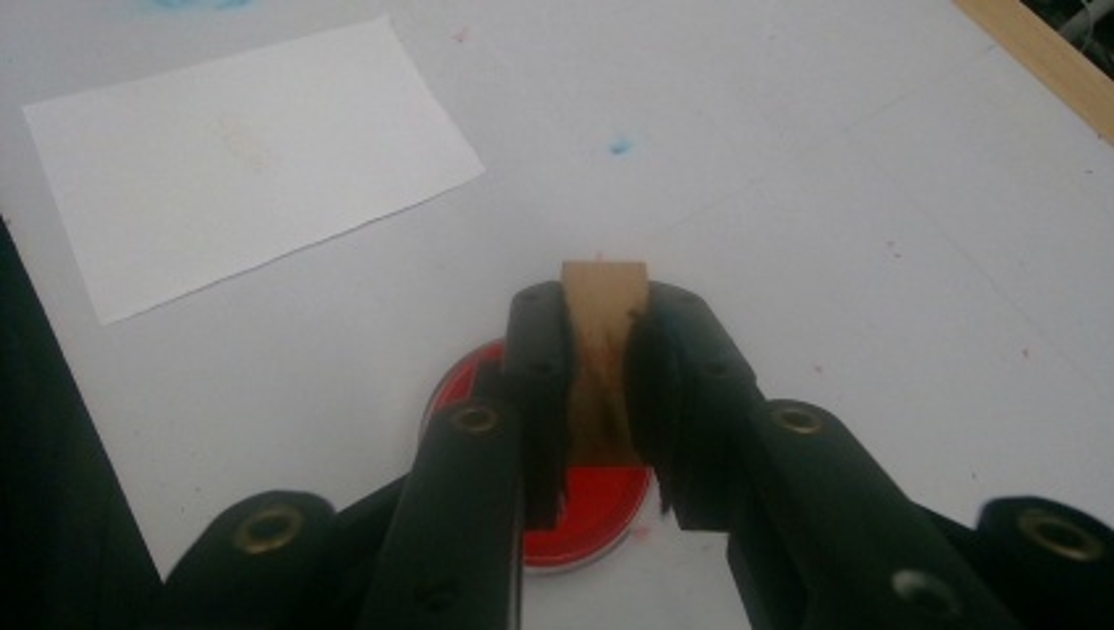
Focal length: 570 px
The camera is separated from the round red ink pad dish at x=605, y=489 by 19 cm.
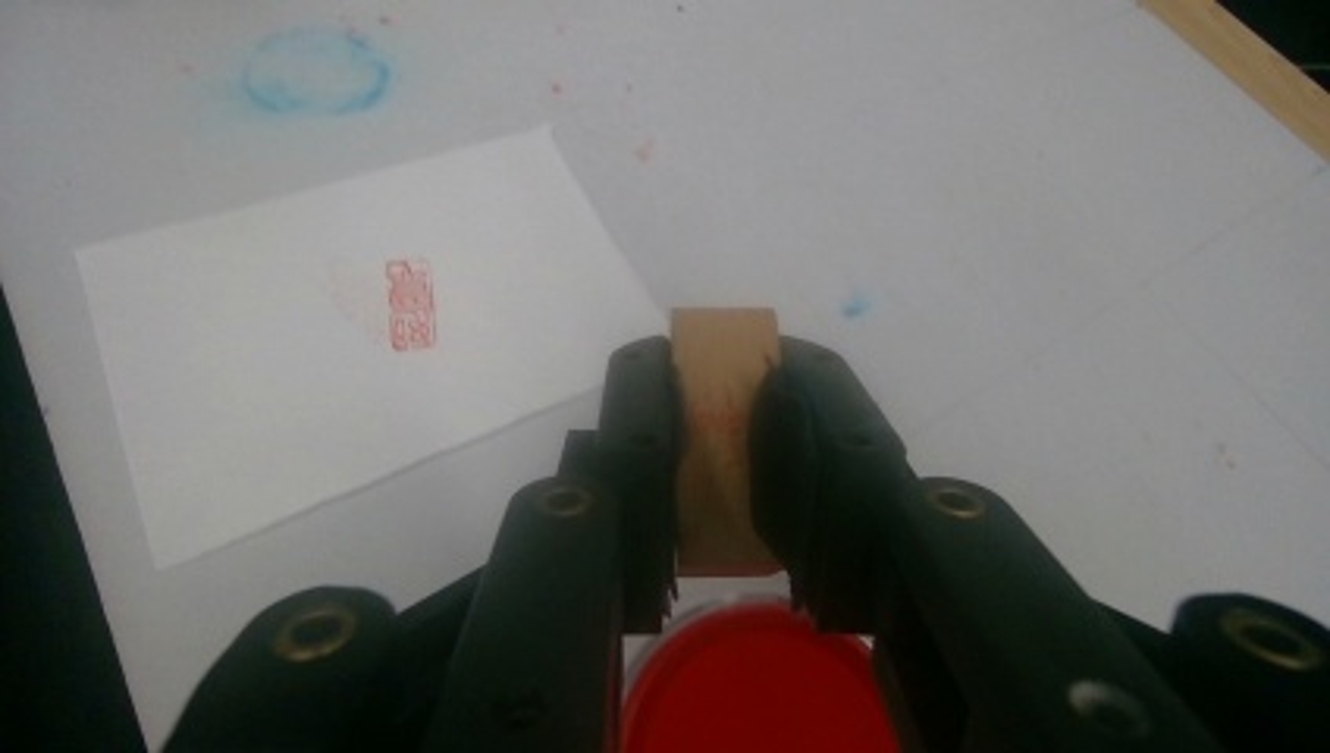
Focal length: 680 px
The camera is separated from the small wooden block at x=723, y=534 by 9 cm.
